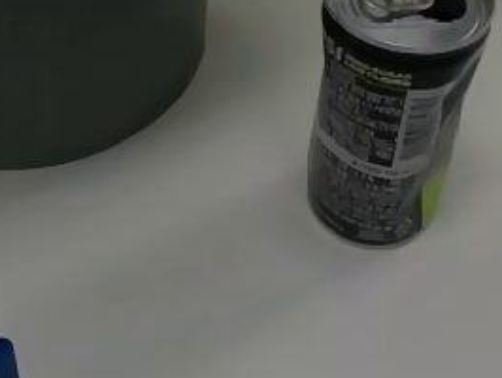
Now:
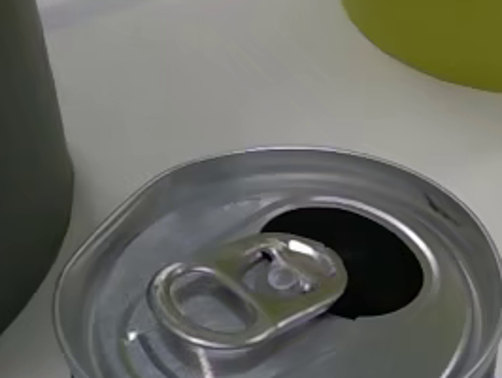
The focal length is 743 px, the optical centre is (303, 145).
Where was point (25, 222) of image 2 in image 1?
[200, 14]
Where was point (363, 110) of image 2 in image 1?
out of view
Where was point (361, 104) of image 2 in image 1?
out of view
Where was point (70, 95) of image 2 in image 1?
out of view
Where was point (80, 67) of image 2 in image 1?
out of view
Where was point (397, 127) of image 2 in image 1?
out of view
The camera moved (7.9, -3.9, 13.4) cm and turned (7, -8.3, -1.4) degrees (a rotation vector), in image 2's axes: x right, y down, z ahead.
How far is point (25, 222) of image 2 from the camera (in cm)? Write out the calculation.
Same point in image 1: (200, 14)
Lens distortion: small
Corrected for the turn = (200, 14) rotated by (-7, 8.3, 1.4) degrees = (311, 106)
Parallax in x = 311 - 25 = 286 px
Pixels from centre = 311 - 303 = 8 px
Depth = (focal length * move right - pixels from centre * move ahead) / parallax = (743 * 7.9 - 8 * 13.4) / 286 = (5869.7 - 107.2) / 286 = 5762.5 / 286 = 20.1 cm
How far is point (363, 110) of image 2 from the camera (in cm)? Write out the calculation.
Same point in image 1: out of view, so can't triangulate
Depth: about 27.0 cm
